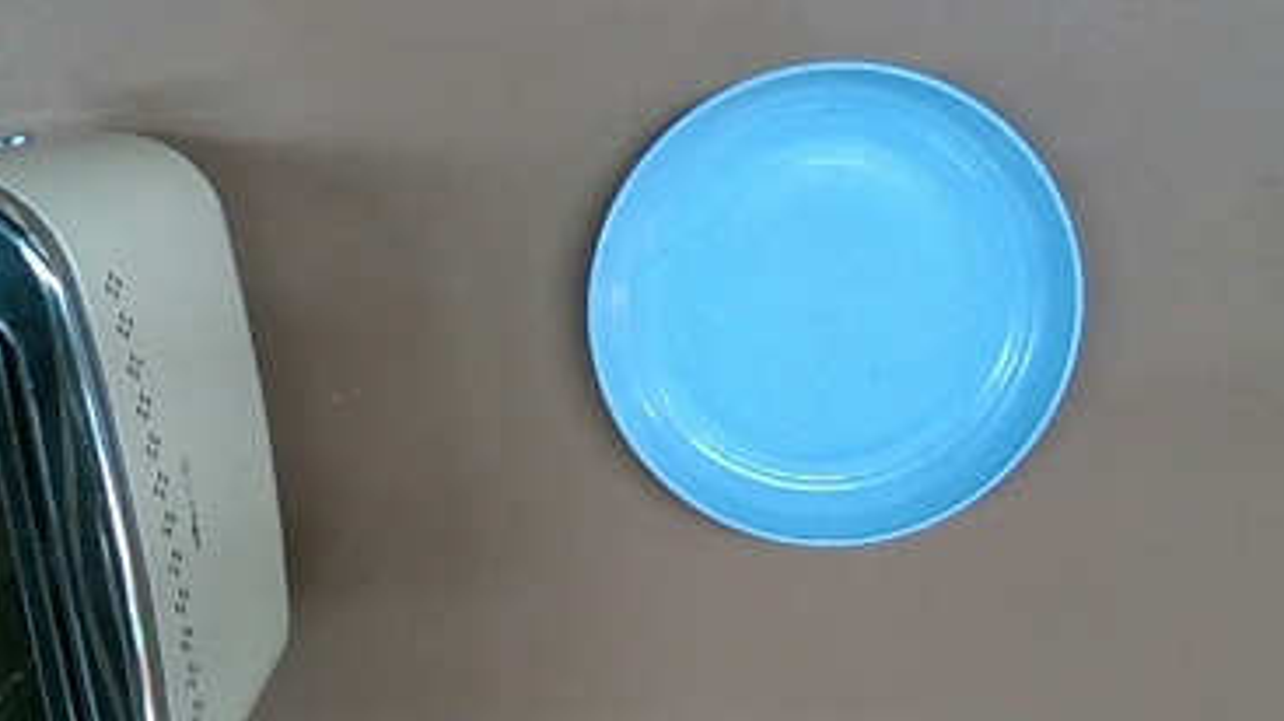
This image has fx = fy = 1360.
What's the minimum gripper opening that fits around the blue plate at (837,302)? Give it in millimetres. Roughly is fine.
200 millimetres
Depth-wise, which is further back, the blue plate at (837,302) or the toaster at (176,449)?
the blue plate
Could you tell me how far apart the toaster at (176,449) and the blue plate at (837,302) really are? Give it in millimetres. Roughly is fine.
270 millimetres
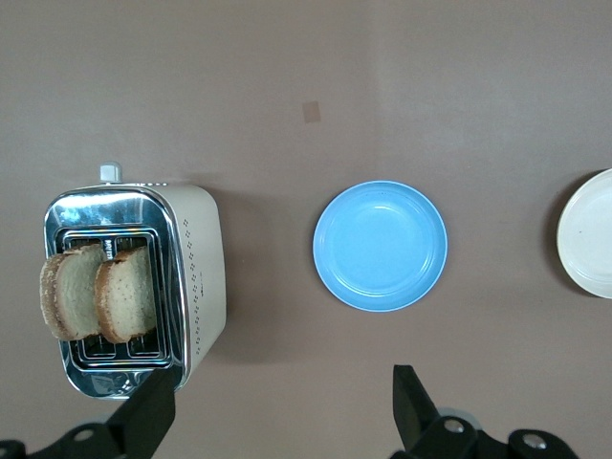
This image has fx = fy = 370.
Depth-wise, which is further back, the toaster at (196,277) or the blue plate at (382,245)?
the blue plate
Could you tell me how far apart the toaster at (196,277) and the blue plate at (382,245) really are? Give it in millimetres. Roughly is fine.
276 millimetres
